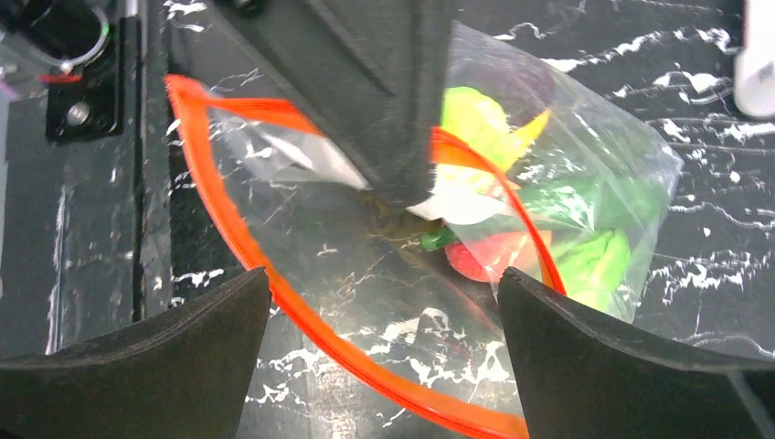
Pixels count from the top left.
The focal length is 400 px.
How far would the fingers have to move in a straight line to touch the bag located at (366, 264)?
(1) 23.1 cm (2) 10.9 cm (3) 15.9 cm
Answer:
3
